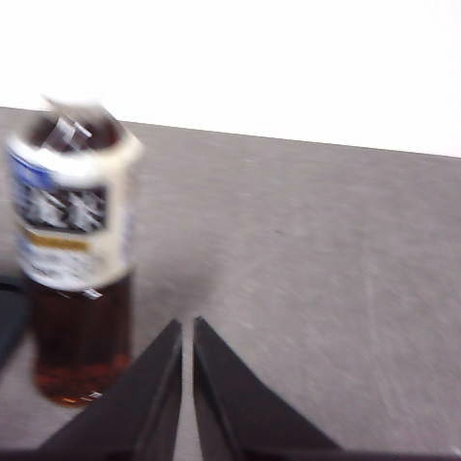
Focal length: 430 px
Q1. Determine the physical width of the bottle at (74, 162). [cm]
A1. Close to 5.7 cm.

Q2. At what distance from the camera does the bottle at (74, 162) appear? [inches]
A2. Maybe 7.4 in.

